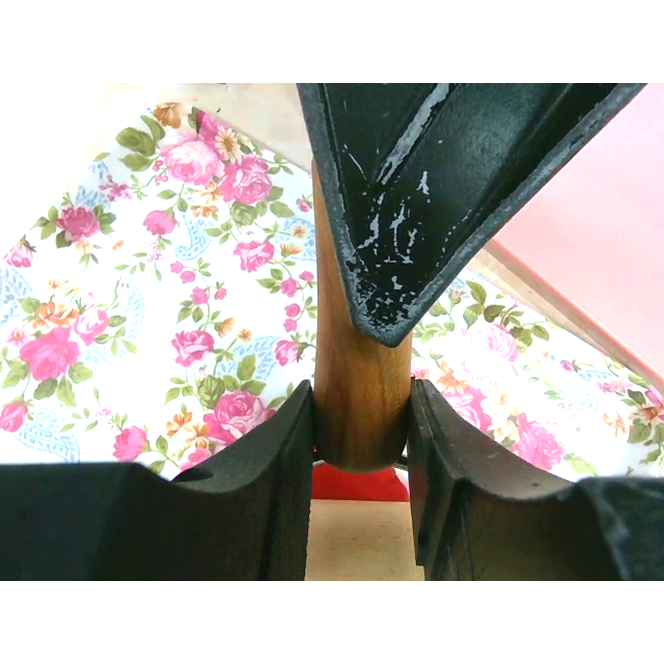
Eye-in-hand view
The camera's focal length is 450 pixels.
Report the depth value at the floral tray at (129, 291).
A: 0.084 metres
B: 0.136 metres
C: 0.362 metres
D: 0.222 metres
D
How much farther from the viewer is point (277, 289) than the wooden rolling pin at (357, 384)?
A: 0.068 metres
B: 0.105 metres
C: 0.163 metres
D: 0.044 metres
B
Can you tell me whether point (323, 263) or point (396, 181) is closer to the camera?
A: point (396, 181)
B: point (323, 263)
A
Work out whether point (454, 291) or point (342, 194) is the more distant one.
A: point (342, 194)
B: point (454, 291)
B
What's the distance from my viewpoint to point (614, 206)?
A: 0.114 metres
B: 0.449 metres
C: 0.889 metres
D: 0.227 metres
D
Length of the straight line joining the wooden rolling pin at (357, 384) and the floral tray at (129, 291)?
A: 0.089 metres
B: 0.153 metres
B
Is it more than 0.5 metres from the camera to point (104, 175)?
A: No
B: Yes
A
